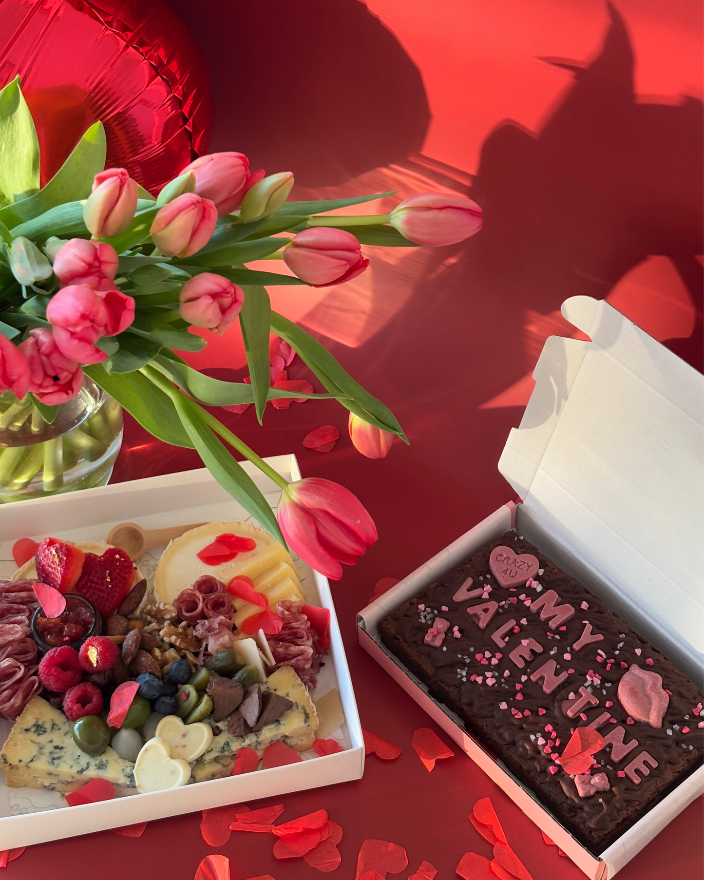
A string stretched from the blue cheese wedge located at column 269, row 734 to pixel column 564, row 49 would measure 479 millimetres.
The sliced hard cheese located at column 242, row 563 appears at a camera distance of 920 millimetres.
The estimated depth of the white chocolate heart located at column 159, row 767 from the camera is 817 millimetres.
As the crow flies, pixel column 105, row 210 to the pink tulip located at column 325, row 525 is 195 millimetres.
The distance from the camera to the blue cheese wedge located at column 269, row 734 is 836 millimetres.
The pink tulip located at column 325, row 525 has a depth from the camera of 698 millimetres.
